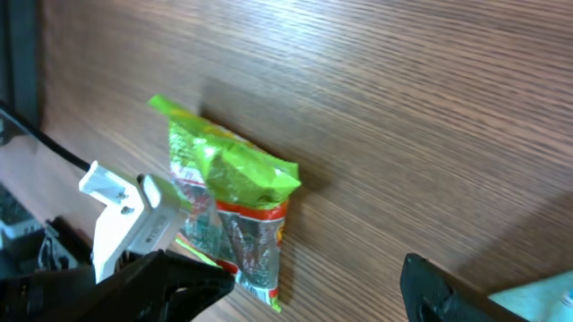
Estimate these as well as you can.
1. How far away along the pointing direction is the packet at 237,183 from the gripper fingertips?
4.8 in.
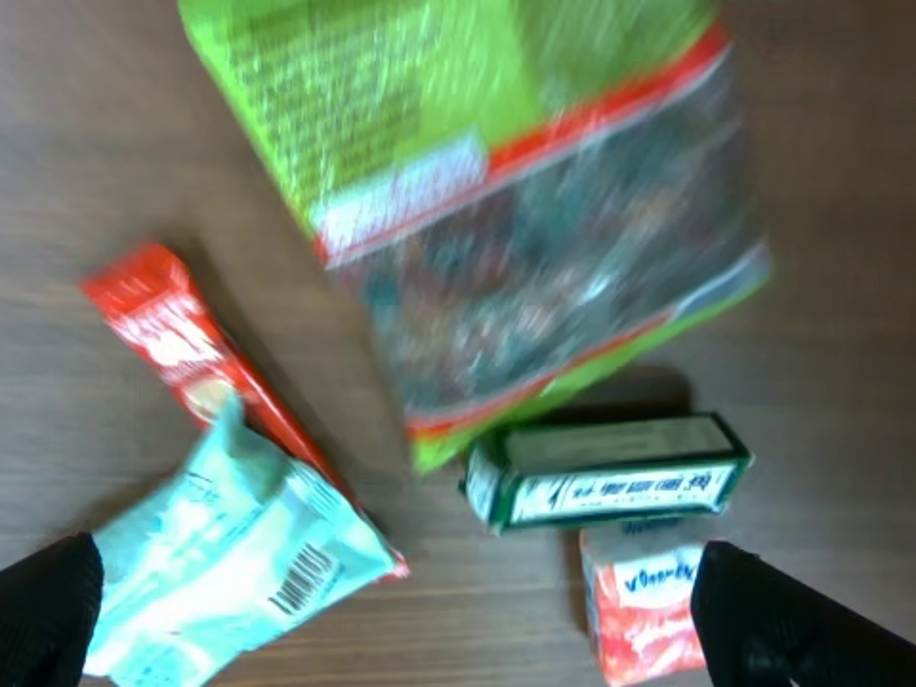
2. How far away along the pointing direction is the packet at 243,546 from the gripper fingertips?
3.1 in.
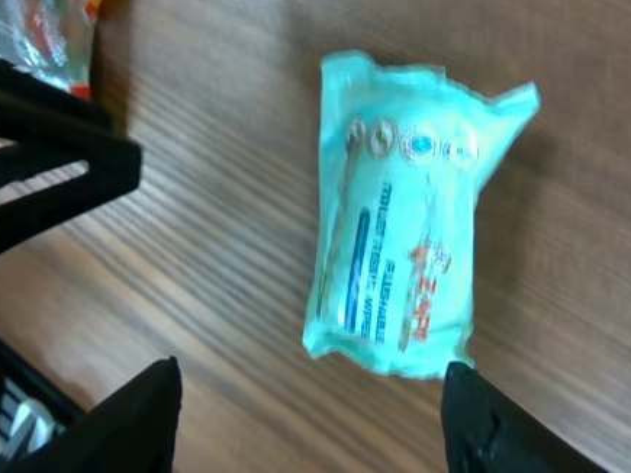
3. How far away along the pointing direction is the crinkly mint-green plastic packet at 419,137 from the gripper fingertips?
3.5 in.
